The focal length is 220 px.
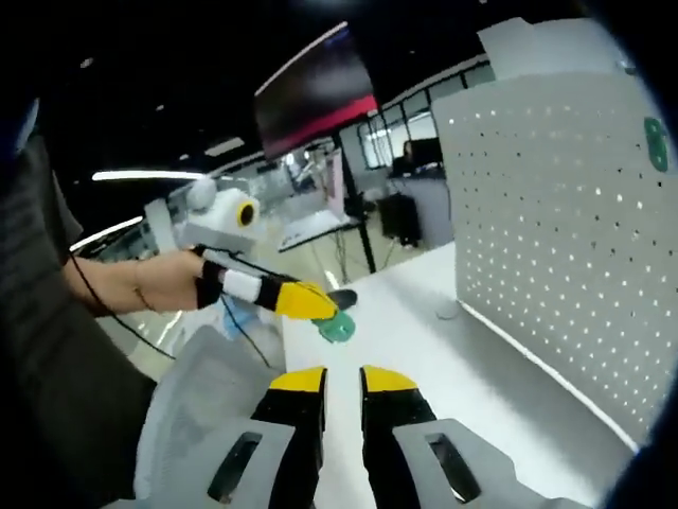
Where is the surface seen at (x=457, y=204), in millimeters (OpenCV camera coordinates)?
(182, -93, 317)

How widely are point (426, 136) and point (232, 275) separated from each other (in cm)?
519.2

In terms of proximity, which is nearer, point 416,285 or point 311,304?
point 311,304

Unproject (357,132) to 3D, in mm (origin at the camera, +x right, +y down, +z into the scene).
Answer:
(370, -3339, 5048)

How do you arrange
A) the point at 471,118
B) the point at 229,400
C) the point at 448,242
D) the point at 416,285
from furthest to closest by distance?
1. the point at 448,242
2. the point at 416,285
3. the point at 229,400
4. the point at 471,118

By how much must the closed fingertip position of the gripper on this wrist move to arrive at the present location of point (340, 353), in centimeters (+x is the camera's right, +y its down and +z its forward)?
(-1.6, 10.9, 25.6)

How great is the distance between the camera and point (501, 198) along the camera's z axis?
22.6 cm

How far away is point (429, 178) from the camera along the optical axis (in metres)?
2.218

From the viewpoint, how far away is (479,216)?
0.916ft

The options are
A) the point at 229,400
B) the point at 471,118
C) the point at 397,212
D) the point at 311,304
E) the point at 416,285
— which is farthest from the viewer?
the point at 397,212

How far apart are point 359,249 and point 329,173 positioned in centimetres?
221.4

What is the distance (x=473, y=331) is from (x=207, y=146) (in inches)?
216.58

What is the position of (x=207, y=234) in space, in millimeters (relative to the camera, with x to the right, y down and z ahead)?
(-132, -27, 189)

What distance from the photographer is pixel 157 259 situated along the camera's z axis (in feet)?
0.635

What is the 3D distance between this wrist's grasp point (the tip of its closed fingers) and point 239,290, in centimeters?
11.4

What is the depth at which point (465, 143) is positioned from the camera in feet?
0.799

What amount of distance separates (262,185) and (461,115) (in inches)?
217.68

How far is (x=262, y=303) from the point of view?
0.583 feet

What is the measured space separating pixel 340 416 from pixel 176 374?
23.1cm

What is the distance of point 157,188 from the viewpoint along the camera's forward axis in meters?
4.121

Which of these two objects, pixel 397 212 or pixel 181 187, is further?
pixel 181 187

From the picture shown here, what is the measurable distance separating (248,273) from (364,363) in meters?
0.258

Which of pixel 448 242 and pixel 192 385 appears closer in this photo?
pixel 192 385

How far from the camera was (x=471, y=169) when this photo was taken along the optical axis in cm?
25.5

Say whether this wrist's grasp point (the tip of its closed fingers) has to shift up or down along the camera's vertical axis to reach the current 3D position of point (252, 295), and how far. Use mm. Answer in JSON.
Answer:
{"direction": "up", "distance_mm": 28}

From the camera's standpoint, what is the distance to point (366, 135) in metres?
5.182

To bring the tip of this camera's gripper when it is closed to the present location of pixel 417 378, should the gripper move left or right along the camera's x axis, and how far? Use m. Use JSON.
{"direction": "right", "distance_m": 0.100}
